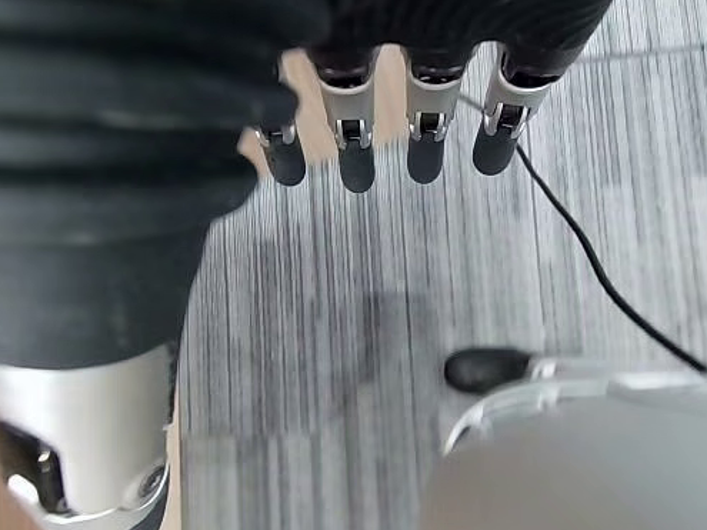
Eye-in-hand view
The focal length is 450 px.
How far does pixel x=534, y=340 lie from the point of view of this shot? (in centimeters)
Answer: Estimated at 60.2 cm.
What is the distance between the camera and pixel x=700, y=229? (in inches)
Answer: That's 23.3 in.
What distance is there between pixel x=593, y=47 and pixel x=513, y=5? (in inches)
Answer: Approximately 26.7 in.
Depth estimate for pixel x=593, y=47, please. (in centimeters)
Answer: I'd say 63.0 cm.
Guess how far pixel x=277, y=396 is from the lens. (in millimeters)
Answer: It's about 634 mm away.
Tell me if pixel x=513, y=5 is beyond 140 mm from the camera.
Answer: No
